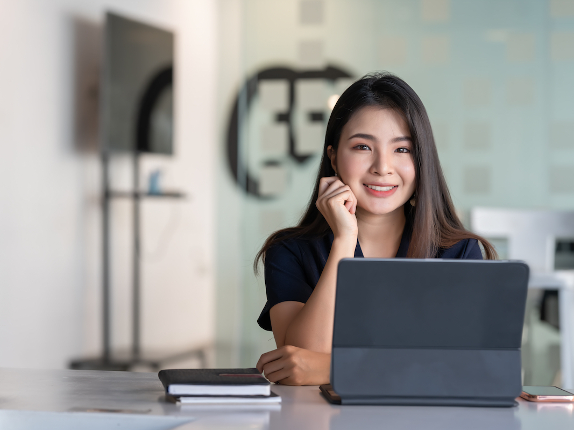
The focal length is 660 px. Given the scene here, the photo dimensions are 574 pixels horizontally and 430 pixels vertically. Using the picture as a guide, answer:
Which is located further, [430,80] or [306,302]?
[430,80]

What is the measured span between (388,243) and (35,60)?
2.30 meters

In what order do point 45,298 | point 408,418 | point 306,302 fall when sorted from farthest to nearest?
point 45,298 → point 306,302 → point 408,418

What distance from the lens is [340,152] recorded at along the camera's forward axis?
1.65 metres

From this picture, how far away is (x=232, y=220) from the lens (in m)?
4.03

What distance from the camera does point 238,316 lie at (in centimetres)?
394

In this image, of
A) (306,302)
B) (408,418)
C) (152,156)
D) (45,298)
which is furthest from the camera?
(152,156)

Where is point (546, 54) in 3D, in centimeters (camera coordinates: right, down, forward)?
(142, -88, 357)

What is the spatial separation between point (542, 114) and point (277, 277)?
8.34 feet

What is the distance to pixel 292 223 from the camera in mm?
3859

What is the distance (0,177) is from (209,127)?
1.70m

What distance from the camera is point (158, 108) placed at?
3.95m

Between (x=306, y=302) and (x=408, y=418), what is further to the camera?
(x=306, y=302)

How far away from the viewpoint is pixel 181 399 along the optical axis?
0.98 m

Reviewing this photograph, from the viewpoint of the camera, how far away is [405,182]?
1.60m

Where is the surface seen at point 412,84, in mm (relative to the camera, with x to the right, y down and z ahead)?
(709, -737, 3703)

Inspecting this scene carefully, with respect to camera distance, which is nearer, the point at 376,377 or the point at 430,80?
the point at 376,377

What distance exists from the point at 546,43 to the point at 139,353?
2.94m

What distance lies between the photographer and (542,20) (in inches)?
140

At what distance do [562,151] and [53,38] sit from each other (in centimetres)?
276

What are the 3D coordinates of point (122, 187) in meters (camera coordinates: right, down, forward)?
(-0.97, -0.16, 3.88)

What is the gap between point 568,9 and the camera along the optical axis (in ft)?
11.6

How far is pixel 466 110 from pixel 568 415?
9.57 ft
